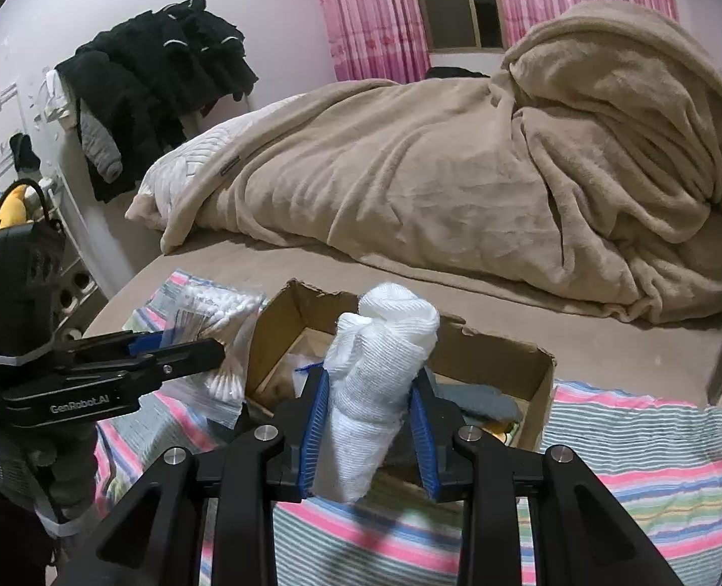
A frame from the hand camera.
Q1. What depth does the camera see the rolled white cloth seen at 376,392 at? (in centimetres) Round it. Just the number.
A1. 11

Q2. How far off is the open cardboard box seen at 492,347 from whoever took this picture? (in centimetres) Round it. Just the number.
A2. 22

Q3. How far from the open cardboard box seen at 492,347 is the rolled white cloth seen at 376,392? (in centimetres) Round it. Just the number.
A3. 14

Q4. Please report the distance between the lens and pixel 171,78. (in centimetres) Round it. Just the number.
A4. 101

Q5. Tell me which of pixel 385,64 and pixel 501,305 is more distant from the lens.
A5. pixel 385,64

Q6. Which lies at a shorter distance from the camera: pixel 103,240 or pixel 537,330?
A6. pixel 537,330

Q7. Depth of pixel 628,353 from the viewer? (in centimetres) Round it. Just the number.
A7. 26

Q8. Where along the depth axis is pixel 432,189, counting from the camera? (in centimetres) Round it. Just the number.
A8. 36

